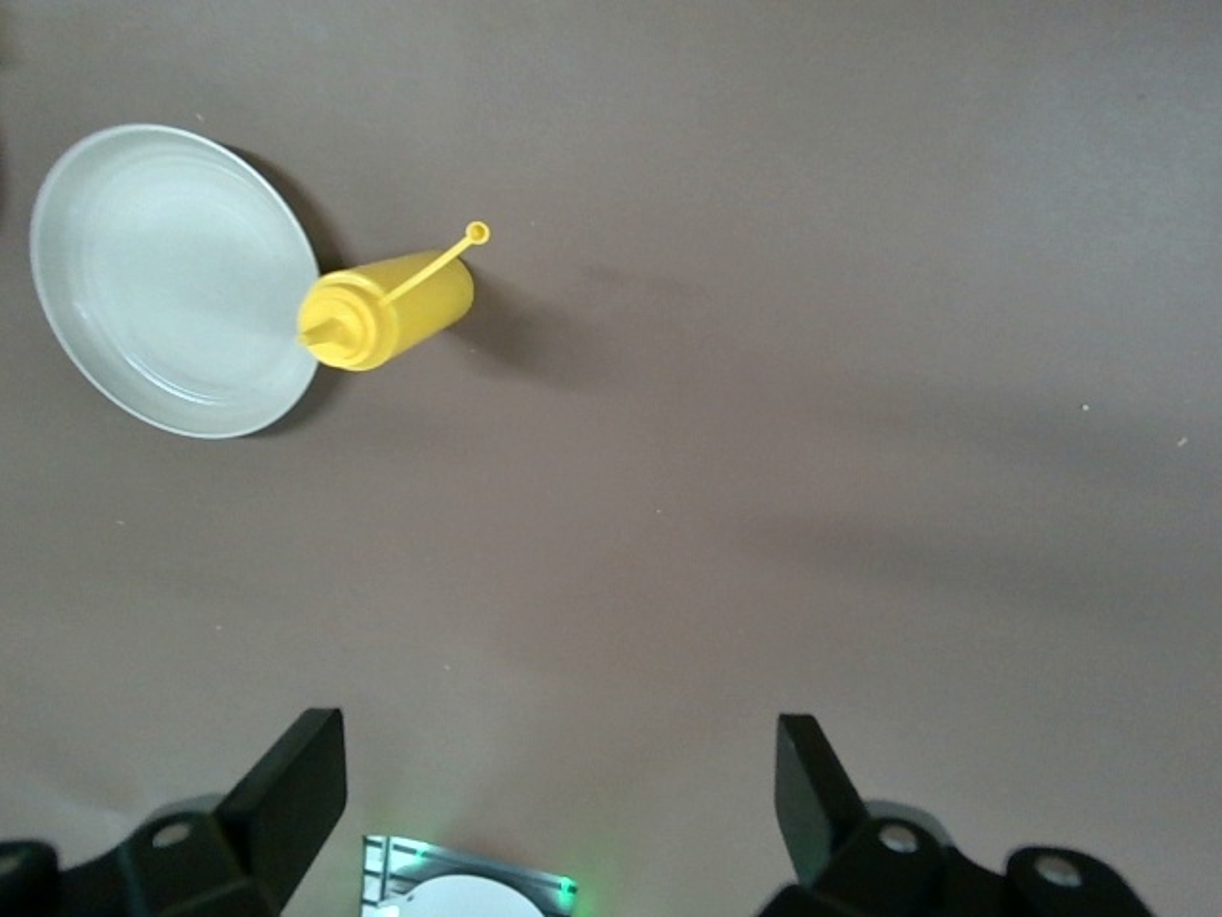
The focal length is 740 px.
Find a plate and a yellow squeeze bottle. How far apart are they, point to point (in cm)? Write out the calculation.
Plate: at (176, 268), depth ~ 48.7 cm
Yellow squeeze bottle: at (363, 314), depth ~ 33.9 cm
Gap across the image ~ 18.6 cm
Depth gap = 48.7 - 33.9 = 14.8 cm
Straight-line distance = sqrt(gap across the image**2 + depth gap**2) = sqrt(18.6**2 + 14.8**2) = 23.8 cm
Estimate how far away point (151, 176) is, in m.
0.464
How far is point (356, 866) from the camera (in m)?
0.673
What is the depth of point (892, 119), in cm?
41.3
